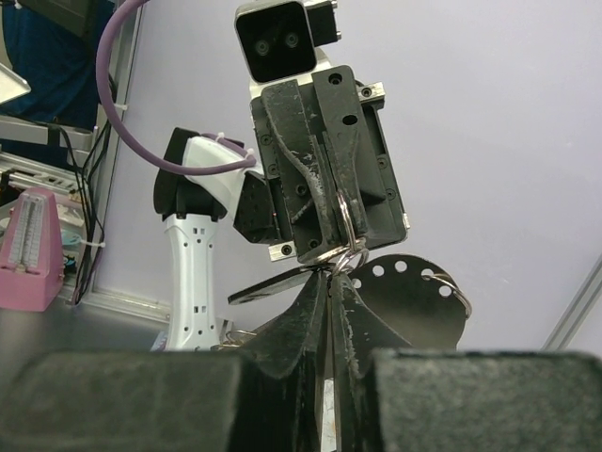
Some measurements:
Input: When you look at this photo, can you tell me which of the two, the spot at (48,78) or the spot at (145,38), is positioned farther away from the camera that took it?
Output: The spot at (48,78).
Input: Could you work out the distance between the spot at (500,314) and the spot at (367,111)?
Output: About 0.799 m.
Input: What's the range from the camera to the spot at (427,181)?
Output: About 0.770 m.
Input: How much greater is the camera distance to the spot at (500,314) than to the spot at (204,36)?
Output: About 0.193 m.
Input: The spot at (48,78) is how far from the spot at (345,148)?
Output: About 1.385 m.
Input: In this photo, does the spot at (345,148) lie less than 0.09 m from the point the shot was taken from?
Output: No.
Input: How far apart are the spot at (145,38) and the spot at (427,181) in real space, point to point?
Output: About 0.549 m.
